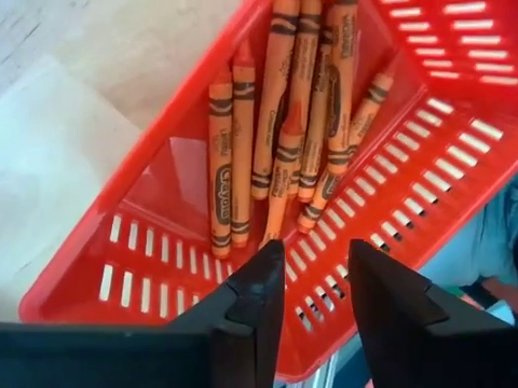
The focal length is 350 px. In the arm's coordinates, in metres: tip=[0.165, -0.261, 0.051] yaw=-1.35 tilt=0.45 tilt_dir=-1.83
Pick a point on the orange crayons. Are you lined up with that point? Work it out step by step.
Orange crayons: at (291, 119)
Going straight down, the gripper lands at: (260, 178)
Error right in the picture ≈ 0.014 m
Error up in the picture ≈ 0.026 m
Picture right, in the arm's axes = (cos(yaw), sin(yaw)) = (cos(-1.35), sin(-1.35)) = (0.219, -0.976)
Picture up, in the arm's axes = (-sin(yaw), cos(yaw)) = (0.976, 0.219)
Move = error right × picture right + error up × picture up = 0.014 × (0.219, -0.976) + 0.026 × (0.976, 0.219) = (0.028, -0.008) m
Target = tip + move = (0.165, -0.261) + (0.028, -0.008) = (0.193, -0.269) m
Length of the move = √(0.028² + (-0.008)²) = 0.029 m
Lined up (within 0.02 m)? 0.029 ≥ 0.02, so no
